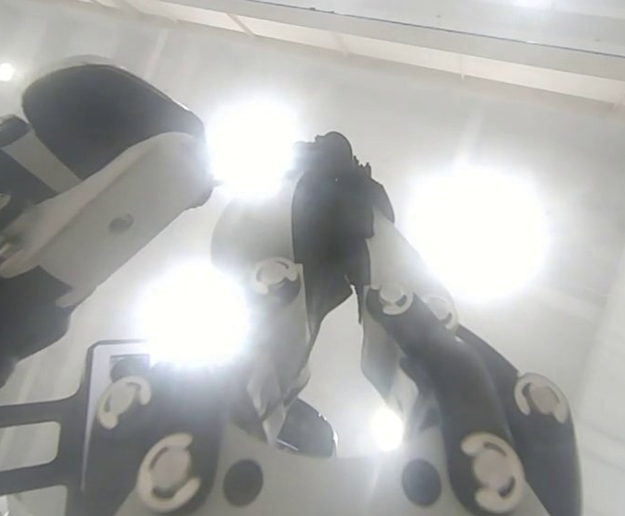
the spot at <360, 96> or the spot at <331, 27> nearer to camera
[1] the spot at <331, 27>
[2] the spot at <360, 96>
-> [1] the spot at <331, 27>
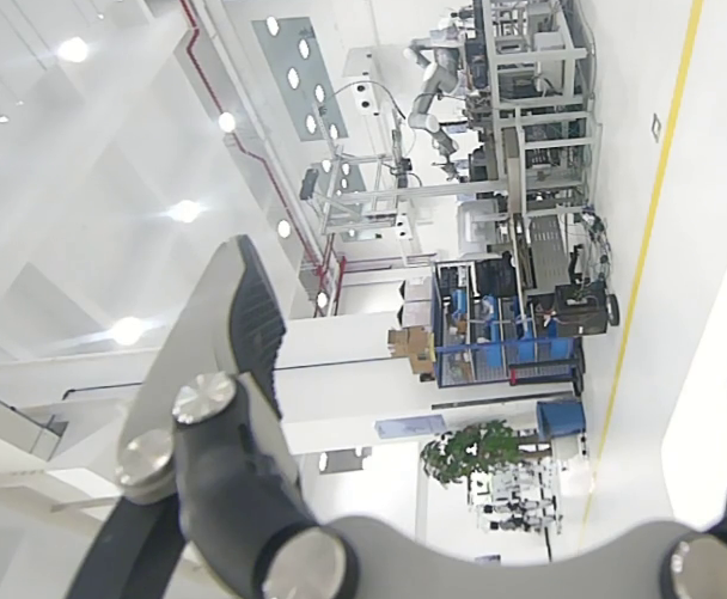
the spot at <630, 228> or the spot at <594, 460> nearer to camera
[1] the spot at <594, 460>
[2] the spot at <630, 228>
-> [2] the spot at <630, 228>
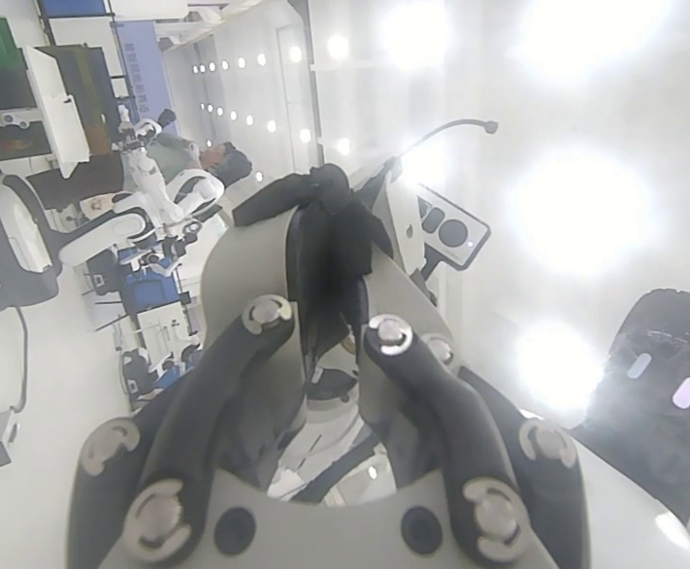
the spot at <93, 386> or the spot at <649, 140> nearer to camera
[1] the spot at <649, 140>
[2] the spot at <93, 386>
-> [2] the spot at <93, 386>
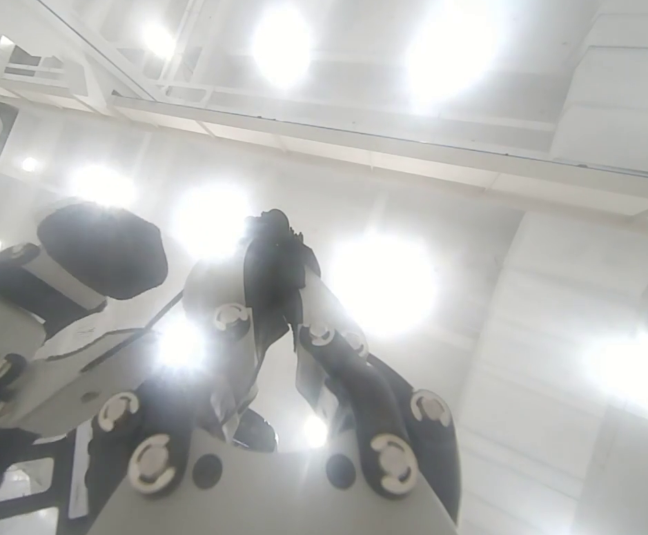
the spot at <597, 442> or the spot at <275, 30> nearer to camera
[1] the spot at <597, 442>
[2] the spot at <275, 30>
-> [1] the spot at <597, 442>
